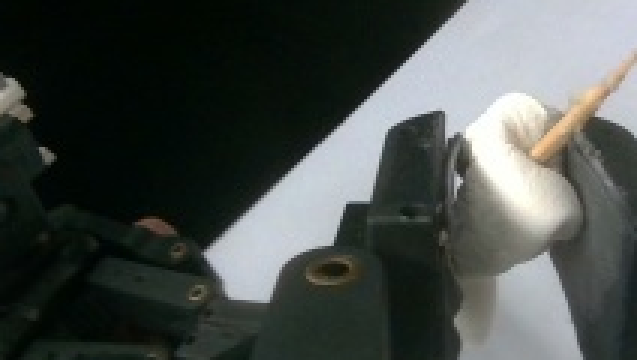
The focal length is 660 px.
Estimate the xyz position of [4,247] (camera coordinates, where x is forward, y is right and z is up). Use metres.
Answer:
(0.201, -0.085, -0.018)

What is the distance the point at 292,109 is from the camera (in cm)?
105.3

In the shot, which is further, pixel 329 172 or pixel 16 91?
pixel 329 172

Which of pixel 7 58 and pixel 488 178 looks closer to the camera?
pixel 488 178

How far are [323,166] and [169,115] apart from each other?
0.564 m

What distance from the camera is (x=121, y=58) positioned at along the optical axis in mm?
964

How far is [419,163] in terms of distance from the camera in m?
0.087

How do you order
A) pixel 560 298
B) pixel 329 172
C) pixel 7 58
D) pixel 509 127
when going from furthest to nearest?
1. pixel 7 58
2. pixel 329 172
3. pixel 560 298
4. pixel 509 127

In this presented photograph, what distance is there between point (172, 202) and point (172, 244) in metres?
0.874

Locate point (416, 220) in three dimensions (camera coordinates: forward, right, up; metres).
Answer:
(0.074, 0.011, -0.005)

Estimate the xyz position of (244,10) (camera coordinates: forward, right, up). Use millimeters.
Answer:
(974, -104, 249)

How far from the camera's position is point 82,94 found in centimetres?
97.3

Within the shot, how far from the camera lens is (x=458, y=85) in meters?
0.447

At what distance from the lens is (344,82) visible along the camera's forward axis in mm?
1056

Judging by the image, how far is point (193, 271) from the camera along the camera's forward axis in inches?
7.94

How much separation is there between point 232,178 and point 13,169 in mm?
880

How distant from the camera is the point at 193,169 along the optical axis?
1053 millimetres

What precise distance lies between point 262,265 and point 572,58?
24.8cm

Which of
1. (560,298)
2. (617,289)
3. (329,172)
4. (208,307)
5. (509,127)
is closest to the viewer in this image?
(617,289)

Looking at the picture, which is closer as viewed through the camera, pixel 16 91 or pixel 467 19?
pixel 16 91

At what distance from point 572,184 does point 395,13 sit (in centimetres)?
98.5

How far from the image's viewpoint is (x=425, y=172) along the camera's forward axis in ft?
0.275

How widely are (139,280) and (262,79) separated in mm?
843
